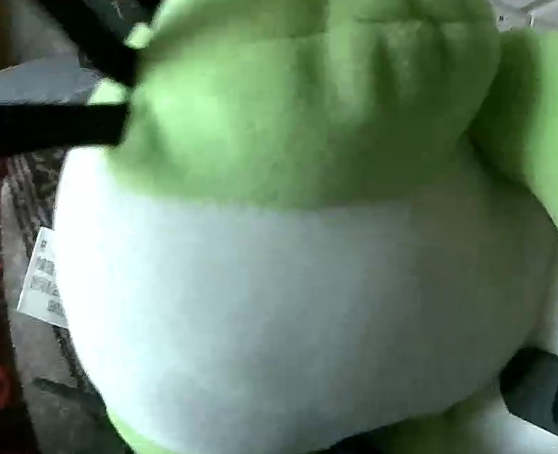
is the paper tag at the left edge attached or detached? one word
attached

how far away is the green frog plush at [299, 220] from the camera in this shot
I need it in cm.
7 centimetres

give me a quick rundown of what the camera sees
A green and white plush toy fills most of the view, very close to the camera. Black gripper parts come in from the upper left and the lower right. A white printed tag sticks out on the left, with a cluttered, darker background behind it.

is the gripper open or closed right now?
looks open

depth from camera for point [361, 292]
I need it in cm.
7 centimetres

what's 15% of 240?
36

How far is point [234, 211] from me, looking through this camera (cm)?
7 centimetres

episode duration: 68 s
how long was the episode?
68 s

